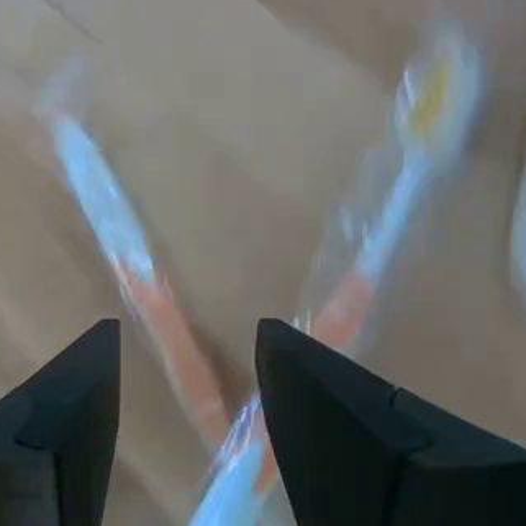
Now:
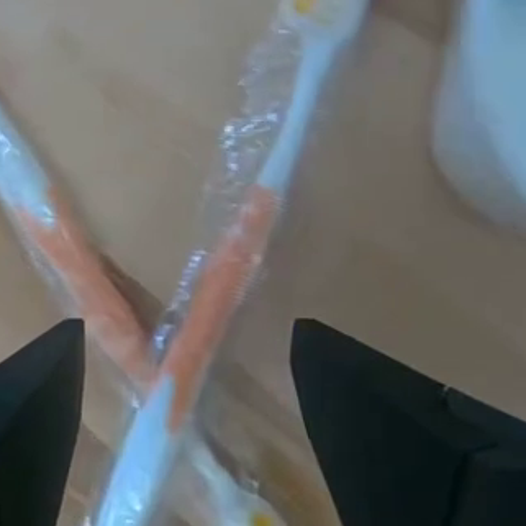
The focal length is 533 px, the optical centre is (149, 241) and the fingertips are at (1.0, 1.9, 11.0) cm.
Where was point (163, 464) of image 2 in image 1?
[243, 519]
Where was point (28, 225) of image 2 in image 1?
[127, 277]
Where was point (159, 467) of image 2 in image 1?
[239, 521]
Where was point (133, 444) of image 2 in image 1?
[216, 494]
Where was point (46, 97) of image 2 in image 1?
[159, 170]
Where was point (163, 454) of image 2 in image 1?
[245, 510]
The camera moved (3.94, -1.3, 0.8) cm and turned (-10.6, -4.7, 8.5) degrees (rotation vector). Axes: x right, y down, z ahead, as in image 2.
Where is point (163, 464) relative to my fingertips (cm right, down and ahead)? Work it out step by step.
Same point in image 1: (243, 519)
Lens distortion: small
Corrected for the turn = (243, 519) rotated by (10.6, 4.7, -8.5) degrees = (312, 389)
Parallax in x = 312 - 163 = 149 px
Pixels from centre = 312 - 149 = 163 px
Depth = (focal length × move right - pixels from centre × move ahead) / parallax = (533 × 3.94 - 163 × 0.8) / 149 = (2100.02 - 130.4) / 149 = 1969.62 / 149 = 13.2 cm
Right of the camera = (x - centre x) × depth / focal length = (163 - 149) × 13.2 / 533 = 0.3 cm
Down from the camera = (y - centre y) × depth / focal length = (464 - 241) × 13.2 / 533 = 5.5 cm
From the fingertips = (right, down, depth) - fingertips = (0.3, 5.5, 13.2) - (1.0, 1.9, 11.0) = (-0.7, 3.6, 2.2) cm
Would the fingertips close on that exact spot? no
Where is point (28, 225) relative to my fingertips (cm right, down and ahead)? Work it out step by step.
Same point in image 1: (127, 277)
Lens distortion: small
Corrected for the turn = (127, 277) rotated by (10.6, 4.7, -8.5) degrees = (169, 178)
Parallax in x = 169 - 28 = 141 px
Pixels from centre = 169 - 149 = 20 px
Depth = (focal length × move right - pixels from centre × move ahead) / parallax = (533 × 3.94 - 20 × 0.8) / 141 = (2100.02 - 16) / 141 = 2084.02 / 141 = 14.8 cm
Right of the camera = (x - centre x) × depth / focal length = (28 - 149) × 14.8 / 533 = -3.4 cm
Down from the camera = (y - centre y) × depth / focal length = (225 - 241) × 14.8 / 533 = -0.4 cm
From the fingertips = (right, down, depth) - fingertips = (-3.4, -0.4, 14.8) - (1.0, 1.9, 11.0) = (-4.4, -2.3, 3.8) cm
Would the fingertips close on that exact spot? no
